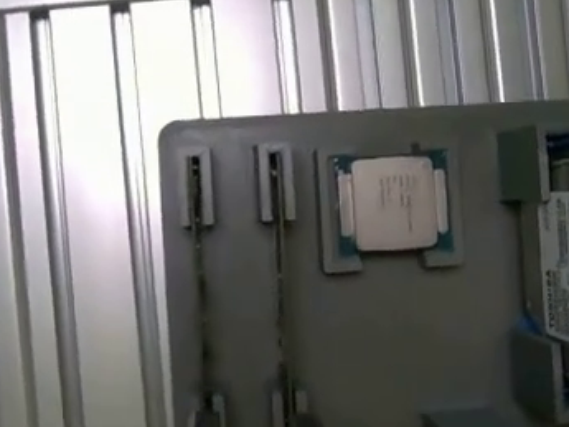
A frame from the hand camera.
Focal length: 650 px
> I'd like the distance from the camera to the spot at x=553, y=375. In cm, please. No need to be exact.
29 centimeters
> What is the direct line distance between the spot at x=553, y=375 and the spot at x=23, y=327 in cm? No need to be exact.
24 centimeters
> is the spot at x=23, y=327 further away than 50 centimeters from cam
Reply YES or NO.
NO
